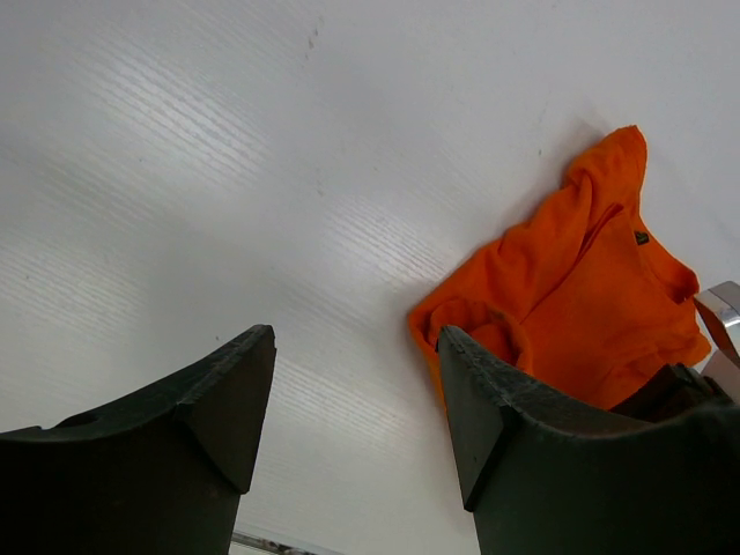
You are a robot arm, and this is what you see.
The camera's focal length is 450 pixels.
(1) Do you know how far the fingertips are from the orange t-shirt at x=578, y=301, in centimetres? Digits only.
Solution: 26.9
